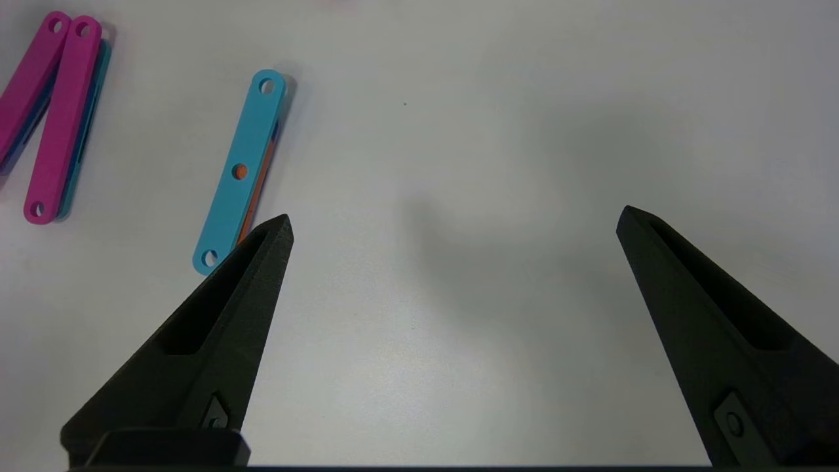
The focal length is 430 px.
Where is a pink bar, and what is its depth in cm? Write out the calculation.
Pixel: (65, 112)
Endpoints: (46, 116), (79, 124)
Size in the image = √((79 - 46)² + (124 - 116)²) = 34 px
Real size ≈ 2.1 cm
Distance = focal length · real size / size in the image = 430 · 2.1 / 34 = 26.6 cm
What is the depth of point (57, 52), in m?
0.259
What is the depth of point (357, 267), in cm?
23.0
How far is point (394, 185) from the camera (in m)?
0.232
